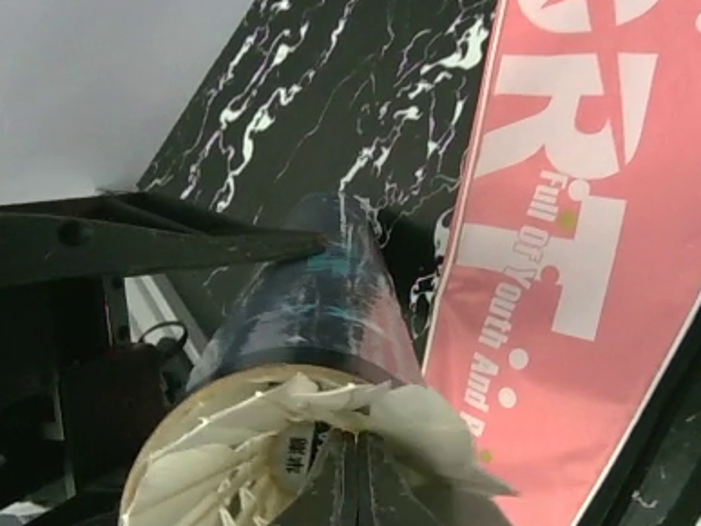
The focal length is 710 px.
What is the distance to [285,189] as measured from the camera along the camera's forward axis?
551 mm

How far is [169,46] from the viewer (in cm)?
67.6

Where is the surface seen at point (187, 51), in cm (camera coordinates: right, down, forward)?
(-16.1, -20.9, 69.3)

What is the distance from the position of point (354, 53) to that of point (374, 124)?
0.058m

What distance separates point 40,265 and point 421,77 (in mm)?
325

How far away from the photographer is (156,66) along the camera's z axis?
69.0 cm

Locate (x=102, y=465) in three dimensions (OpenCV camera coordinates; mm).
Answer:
(-79, 64, 230)

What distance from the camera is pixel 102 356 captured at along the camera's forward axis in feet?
0.771

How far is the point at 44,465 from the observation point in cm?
21.9

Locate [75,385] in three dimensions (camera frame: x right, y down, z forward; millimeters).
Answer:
(-86, 38, 224)

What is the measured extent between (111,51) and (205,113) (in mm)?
119

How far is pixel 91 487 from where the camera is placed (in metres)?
0.225

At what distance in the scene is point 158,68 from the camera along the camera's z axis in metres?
0.693

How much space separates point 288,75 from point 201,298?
0.193m

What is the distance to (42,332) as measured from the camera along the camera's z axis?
8.72 inches

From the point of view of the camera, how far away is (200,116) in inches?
24.44
